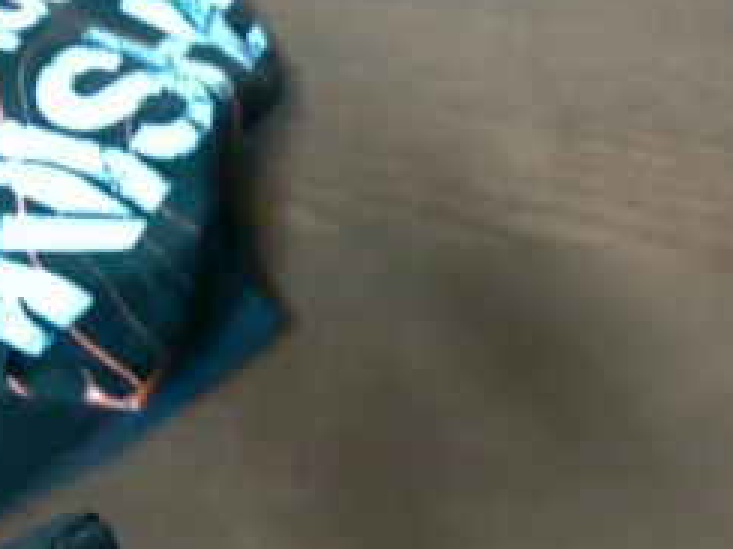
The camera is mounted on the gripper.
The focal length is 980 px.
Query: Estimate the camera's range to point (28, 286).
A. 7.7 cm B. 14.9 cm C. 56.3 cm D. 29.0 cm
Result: D.
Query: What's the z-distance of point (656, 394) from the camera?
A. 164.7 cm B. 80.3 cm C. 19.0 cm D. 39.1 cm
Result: D.
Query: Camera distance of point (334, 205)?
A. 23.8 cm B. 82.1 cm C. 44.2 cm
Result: C.
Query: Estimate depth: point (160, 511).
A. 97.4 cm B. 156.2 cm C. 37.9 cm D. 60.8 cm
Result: C.
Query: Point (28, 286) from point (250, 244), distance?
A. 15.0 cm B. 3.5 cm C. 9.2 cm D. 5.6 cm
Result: A.
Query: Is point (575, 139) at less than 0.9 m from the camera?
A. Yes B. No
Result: A.
